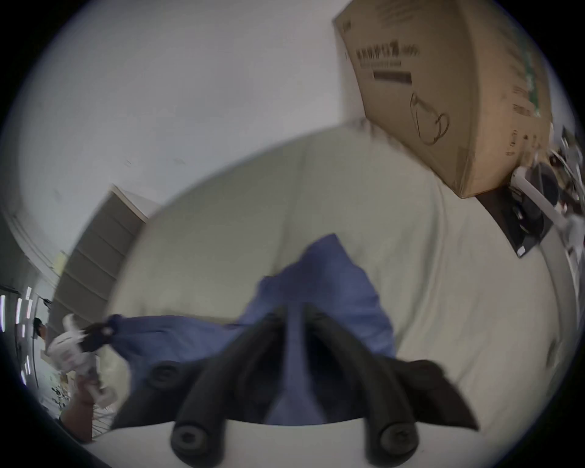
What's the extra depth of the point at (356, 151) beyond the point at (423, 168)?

about 0.118 m

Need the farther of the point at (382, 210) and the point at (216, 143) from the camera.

the point at (216, 143)

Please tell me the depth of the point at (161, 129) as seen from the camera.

about 0.574 m

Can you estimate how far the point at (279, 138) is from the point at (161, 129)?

about 0.592 m

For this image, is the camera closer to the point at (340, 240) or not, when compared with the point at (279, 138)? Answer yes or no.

yes

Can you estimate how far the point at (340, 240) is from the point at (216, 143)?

about 0.745 m

